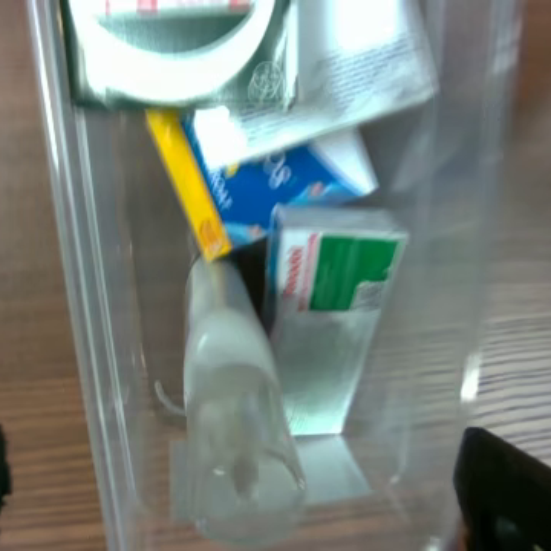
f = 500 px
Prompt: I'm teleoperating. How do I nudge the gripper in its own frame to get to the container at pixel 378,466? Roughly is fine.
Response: Right 87 mm, down 161 mm and forward 147 mm.

